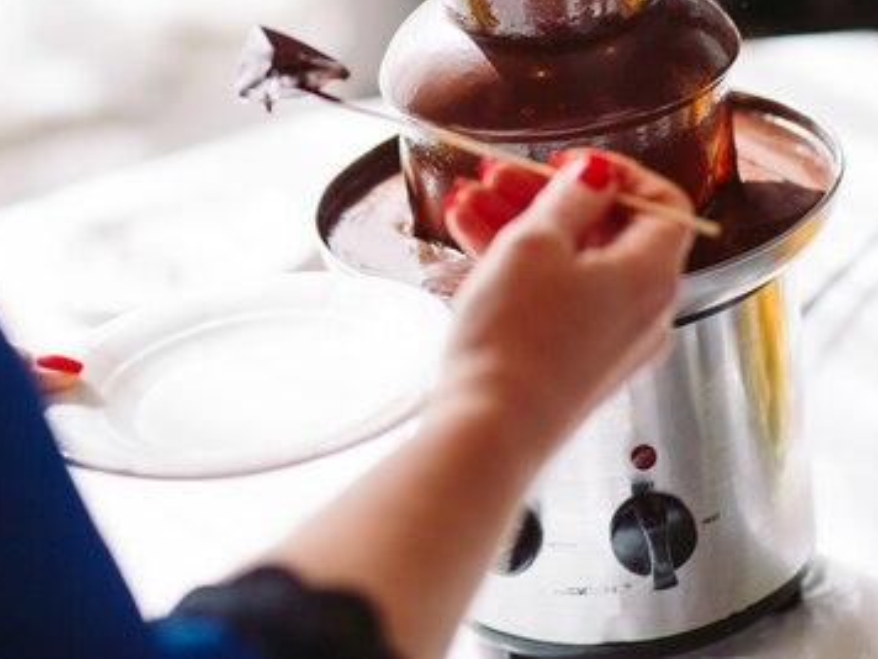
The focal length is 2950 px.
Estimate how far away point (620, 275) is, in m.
1.030
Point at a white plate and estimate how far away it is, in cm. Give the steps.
Location: (250, 373)
Edge pixels: (53, 423), (442, 334)
Apparent span = √((442 − 53)² + (423 − 334)²) = 399 px
Actual span ≈ 16.0 cm
Distance = focal length × actual span / apparent span = 2950 × 16.0 / 399 = 118.3 cm
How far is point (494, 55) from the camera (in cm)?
120.8
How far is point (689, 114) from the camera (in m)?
1.202
